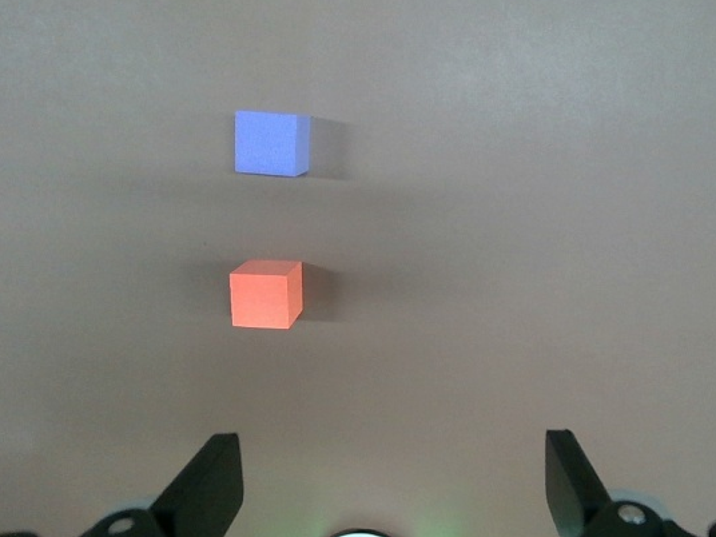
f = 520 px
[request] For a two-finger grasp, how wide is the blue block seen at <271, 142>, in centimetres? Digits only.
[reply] 7.2
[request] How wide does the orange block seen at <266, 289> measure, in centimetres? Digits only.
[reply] 7.2
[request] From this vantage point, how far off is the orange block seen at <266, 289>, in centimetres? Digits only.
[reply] 54.1
